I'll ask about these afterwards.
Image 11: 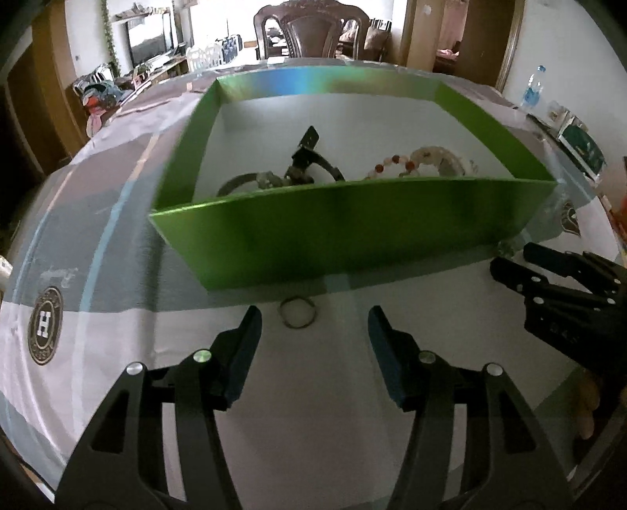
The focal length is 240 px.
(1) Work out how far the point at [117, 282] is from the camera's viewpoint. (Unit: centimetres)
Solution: 14.1 cm.
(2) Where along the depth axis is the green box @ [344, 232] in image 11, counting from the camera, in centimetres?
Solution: 11.6 cm.
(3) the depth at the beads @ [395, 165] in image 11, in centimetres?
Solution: 19.2 cm.
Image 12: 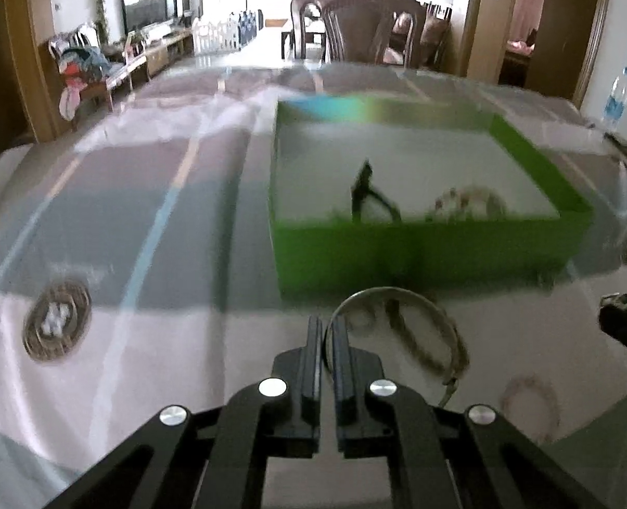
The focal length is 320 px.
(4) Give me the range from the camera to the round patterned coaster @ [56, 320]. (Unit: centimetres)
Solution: 20.5 cm.
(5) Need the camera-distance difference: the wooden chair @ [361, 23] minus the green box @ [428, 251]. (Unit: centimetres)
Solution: 64.7 cm.
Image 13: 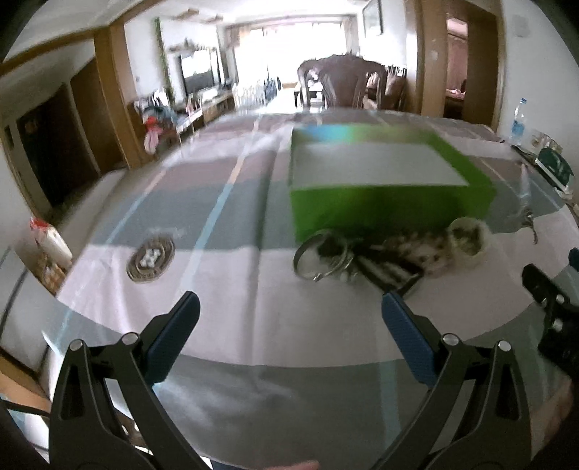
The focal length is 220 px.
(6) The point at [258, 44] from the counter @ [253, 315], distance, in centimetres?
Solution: 623.4 cm.
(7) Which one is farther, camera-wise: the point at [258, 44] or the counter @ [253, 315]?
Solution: The point at [258, 44].
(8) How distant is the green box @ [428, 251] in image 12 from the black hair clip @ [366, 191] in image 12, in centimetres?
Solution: 10.9 cm.
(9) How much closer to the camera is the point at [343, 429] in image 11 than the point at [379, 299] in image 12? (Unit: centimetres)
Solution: 13.5 cm.
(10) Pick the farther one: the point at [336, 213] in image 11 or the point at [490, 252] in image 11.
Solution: The point at [490, 252] in image 11.
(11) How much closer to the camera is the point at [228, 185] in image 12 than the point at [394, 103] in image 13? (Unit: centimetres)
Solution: 187.0 cm.
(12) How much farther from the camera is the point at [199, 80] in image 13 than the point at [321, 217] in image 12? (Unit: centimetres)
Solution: 336.7 cm.
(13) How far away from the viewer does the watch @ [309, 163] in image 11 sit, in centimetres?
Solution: 19.3 cm.
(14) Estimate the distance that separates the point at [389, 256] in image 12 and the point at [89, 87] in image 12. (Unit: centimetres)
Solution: 316.1 cm.
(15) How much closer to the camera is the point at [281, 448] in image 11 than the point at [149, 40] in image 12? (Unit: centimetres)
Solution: 306.1 cm.
